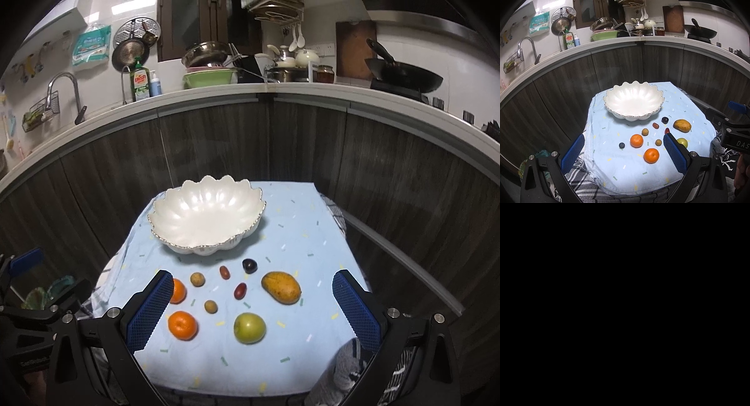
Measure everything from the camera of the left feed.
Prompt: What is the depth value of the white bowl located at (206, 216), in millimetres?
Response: 503

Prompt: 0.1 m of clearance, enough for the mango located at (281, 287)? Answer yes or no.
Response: yes

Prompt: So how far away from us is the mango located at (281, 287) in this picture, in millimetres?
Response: 298

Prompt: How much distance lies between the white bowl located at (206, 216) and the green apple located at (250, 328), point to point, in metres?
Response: 0.331

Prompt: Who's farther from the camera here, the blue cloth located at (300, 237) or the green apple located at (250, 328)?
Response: blue cloth

